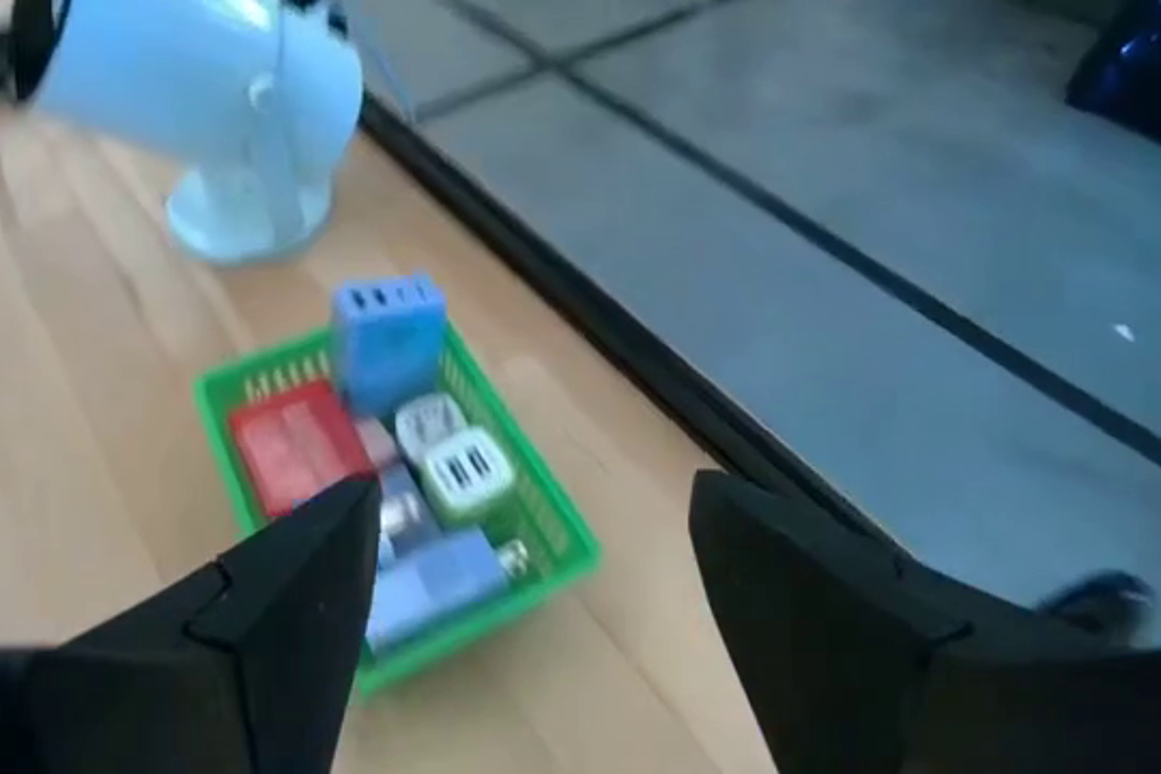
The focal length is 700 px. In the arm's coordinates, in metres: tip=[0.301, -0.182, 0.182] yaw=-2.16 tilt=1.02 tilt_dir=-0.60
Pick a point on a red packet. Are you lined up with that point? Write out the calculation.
Red packet: at (293, 454)
Where the gripper would land if lowered vertically: (502, 750)
Error right in the picture ≈ -0.083 m
Error up in the picture ≈ 0.095 m
Picture right, in the arm's axes = (cos(yaw), sin(yaw)) = (cos(-2.16), sin(-2.16)) = (-0.556, -0.831)
Picture up, in the arm's axes = (-sin(yaw), cos(yaw)) = (0.831, -0.556)
Move = error right × picture right + error up × picture up = -0.083 × (-0.556, -0.831) + 0.095 × (0.831, -0.556) = (0.125, 0.016) m
Goal = tip + move = (0.301, -0.182) + (0.125, 0.016) = (0.426, -0.166) m
Distance to move = √(0.125² + 0.016²) = 0.126 m
Lined up (within 0.02 m)? 0.126 ≥ 0.02, so no
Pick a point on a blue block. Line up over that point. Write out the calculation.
Blue block: at (385, 332)
Where the gripper would land if lowered vertically: (502, 750)
Error right in the picture ≈ -0.048 m
Error up in the picture ≈ 0.144 m
Picture right, in the arm's axes = (cos(yaw), sin(yaw)) = (cos(-2.16), sin(-2.16)) = (-0.556, -0.831)
Picture up, in the arm's axes = (-sin(yaw), cos(yaw)) = (0.831, -0.556)
Move = error right × picture right + error up × picture up = -0.048 × (-0.556, -0.831) + 0.144 × (0.831, -0.556) = (0.146, -0.040) m
Goal = tip + move = (0.301, -0.182) + (0.146, -0.040) = (0.447, -0.222) m
Distance to move = √(0.146² + (-0.040)²) = 0.151 m
Already lined up (within 0.02 m)? 0.151 ≥ 0.02, so no
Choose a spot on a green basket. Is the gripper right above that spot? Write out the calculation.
Green basket: at (400, 499)
Where the gripper would land if lowered vertically: (502, 750)
Error right in the picture ≈ -0.039 m
Error up in the picture ≈ 0.076 m
Picture right, in the arm's axes = (cos(yaw), sin(yaw)) = (cos(-2.16), sin(-2.16)) = (-0.556, -0.831)
Picture up, in the arm's axes = (-sin(yaw), cos(yaw)) = (0.831, -0.556)
Move = error right × picture right + error up × picture up = -0.039 × (-0.556, -0.831) + 0.076 × (0.831, -0.556) = (0.085, -0.010) m
Goal = tip + move = (0.301, -0.182) + (0.085, -0.010) = (0.386, -0.192) m
Distance to move = √(0.085² + (-0.010)²) = 0.086 m
Lined up (within 0.02 m)? 0.086 ≥ 0.02, so no
